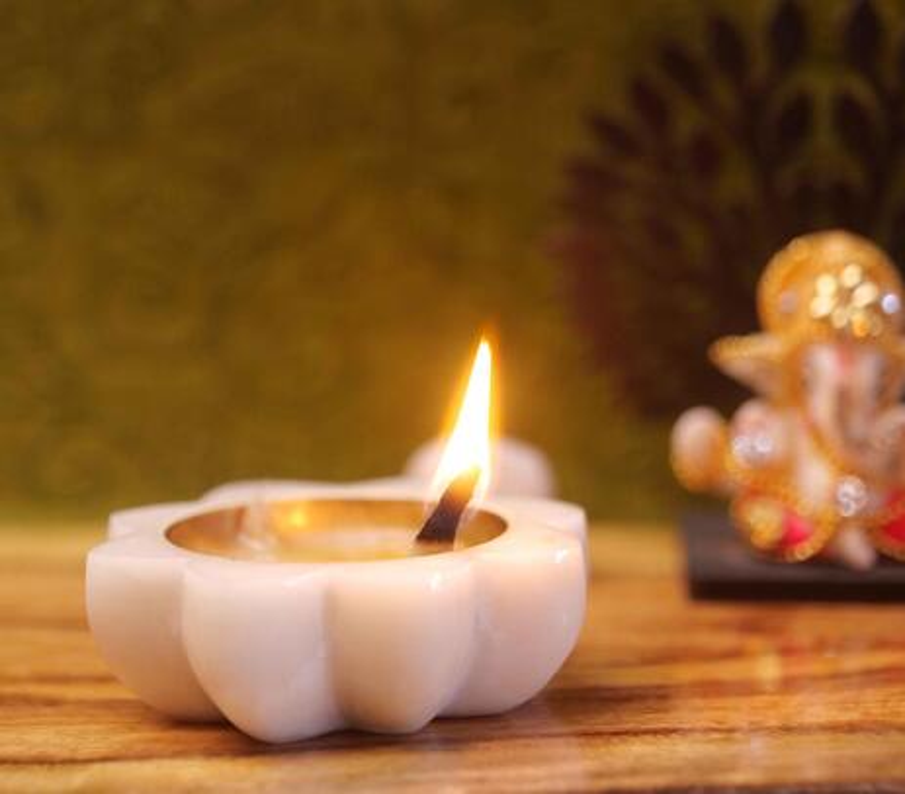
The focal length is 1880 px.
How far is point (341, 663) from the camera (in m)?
0.297
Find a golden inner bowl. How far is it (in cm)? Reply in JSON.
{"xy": [323, 530], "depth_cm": 35.4}
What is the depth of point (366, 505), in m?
0.354
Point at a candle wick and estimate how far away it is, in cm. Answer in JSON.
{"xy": [450, 509], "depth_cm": 32.1}
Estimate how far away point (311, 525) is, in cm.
35.4
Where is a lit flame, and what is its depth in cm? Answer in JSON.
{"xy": [470, 433], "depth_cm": 33.0}
